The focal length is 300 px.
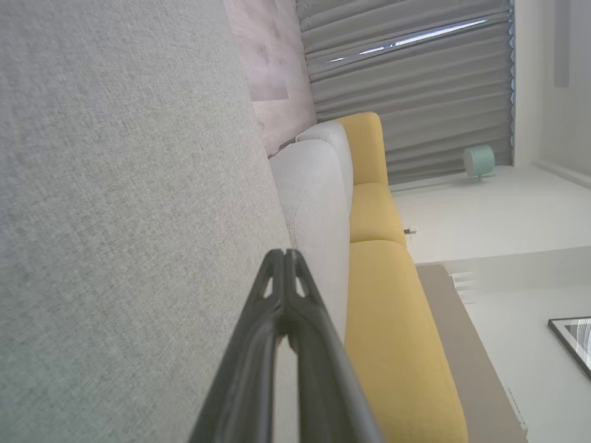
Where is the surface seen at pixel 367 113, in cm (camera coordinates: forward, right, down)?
(274.3, 64.0, -96.1)

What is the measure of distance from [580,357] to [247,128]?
6.157ft

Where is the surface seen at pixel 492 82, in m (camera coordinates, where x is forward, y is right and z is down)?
(3.160, 2.017, -1.428)

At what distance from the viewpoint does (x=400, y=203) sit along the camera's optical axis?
120.29 inches

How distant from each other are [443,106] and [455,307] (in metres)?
2.550

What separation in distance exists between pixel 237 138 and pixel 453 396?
3.063 feet

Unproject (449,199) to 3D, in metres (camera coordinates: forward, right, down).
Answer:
(2.891, 1.441, -0.205)

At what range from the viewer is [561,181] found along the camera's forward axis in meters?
2.727

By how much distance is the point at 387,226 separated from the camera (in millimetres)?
1873

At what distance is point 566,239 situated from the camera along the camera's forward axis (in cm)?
187.1

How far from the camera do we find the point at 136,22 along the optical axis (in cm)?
18.1

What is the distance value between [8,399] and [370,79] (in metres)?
3.727

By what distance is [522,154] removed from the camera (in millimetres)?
3311

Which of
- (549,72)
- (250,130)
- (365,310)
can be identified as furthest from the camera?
(549,72)

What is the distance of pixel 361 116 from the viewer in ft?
8.968

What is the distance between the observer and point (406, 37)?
10.311ft

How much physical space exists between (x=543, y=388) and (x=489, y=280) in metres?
0.738

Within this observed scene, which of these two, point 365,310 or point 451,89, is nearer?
point 365,310

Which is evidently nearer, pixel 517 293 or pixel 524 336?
pixel 524 336

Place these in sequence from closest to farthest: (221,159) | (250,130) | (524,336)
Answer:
(221,159)
(250,130)
(524,336)

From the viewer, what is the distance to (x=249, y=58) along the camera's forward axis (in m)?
1.534

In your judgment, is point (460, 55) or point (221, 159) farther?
point (460, 55)

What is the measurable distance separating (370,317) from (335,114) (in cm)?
287.6
